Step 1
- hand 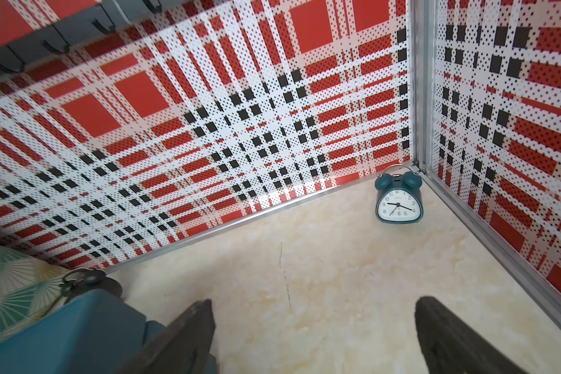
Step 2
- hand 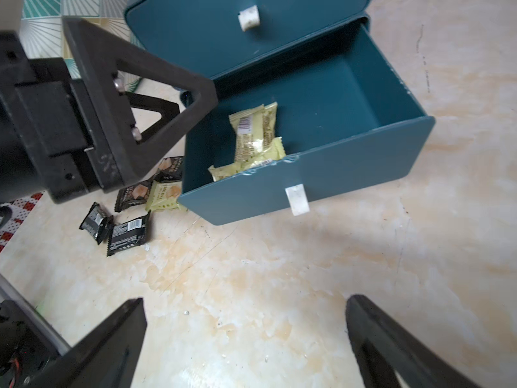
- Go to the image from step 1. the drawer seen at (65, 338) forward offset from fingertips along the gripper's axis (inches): 2
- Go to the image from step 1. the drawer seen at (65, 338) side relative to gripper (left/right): left
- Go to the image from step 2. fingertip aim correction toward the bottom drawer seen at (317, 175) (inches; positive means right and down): 2, -1
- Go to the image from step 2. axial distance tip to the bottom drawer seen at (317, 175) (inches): 4
